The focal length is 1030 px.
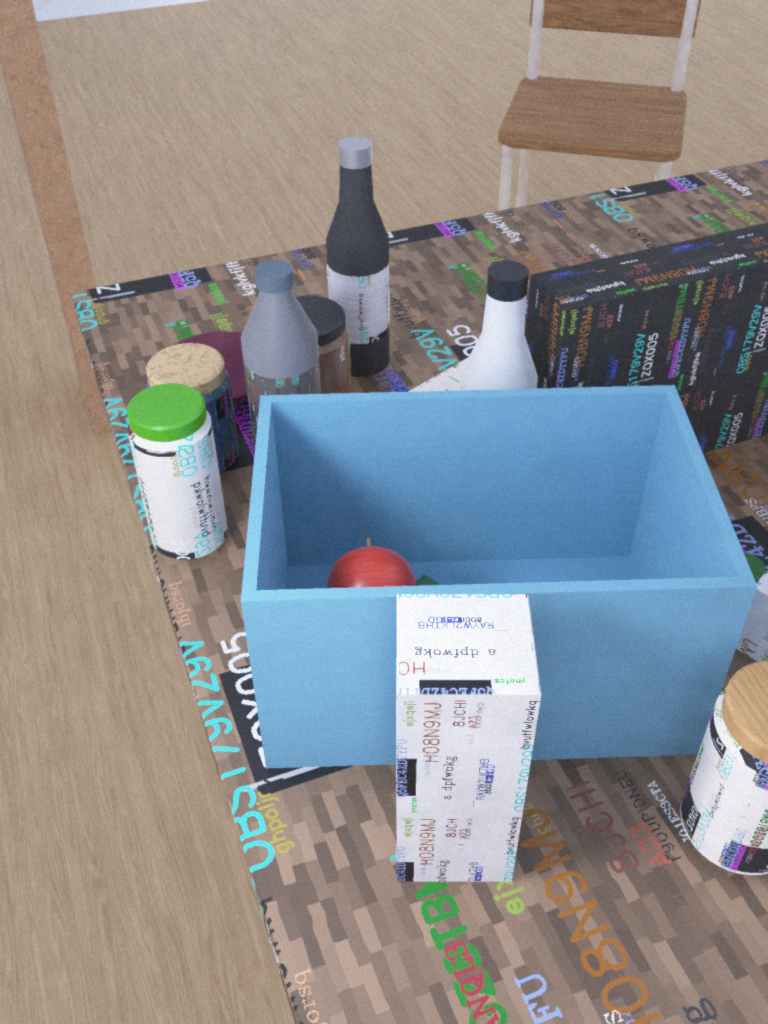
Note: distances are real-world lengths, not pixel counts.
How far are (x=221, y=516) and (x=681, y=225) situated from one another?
2.493 feet

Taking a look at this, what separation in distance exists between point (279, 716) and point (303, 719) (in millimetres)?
16

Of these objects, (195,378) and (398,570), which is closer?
(398,570)

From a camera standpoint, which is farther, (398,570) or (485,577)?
(485,577)

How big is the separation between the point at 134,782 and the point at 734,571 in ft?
4.31

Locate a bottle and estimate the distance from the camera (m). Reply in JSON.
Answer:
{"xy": [360, 260], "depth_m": 0.957}

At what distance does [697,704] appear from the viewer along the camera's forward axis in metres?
0.67

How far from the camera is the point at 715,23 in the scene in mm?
4474

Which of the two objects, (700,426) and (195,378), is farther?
(700,426)

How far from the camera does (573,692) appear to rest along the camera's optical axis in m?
0.66

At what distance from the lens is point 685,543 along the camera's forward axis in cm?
70.2

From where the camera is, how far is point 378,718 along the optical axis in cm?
67.1

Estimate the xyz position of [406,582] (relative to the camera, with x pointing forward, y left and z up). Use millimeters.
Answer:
(710, -16, -49)

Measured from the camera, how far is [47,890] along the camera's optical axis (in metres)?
1.55

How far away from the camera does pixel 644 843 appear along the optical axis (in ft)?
2.17

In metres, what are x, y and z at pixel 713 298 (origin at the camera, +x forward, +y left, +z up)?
(0.828, -0.266, 0.172)

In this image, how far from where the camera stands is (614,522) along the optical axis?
824 millimetres

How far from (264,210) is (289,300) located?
2523 mm
